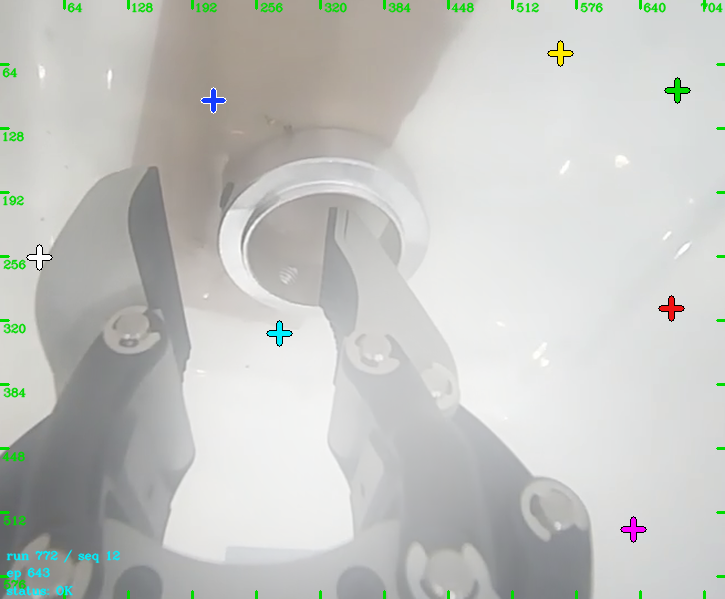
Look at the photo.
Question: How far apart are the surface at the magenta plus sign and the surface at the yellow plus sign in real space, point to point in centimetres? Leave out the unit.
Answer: 27.0

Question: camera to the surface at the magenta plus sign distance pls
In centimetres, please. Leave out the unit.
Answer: 30.8

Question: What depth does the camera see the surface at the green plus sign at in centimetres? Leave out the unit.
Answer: 12.9

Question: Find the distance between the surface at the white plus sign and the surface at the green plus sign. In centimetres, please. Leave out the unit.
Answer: 17.1

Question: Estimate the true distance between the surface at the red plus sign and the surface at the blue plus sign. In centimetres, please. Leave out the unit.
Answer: 15.3

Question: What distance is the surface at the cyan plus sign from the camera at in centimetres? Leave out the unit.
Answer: 17.6

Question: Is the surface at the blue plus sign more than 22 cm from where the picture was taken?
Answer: Nope

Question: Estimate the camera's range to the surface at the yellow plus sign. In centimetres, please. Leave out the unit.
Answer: 11.9

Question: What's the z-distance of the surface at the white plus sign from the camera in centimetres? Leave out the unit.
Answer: 14.1

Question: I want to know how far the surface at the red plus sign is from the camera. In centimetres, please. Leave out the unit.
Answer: 18.3

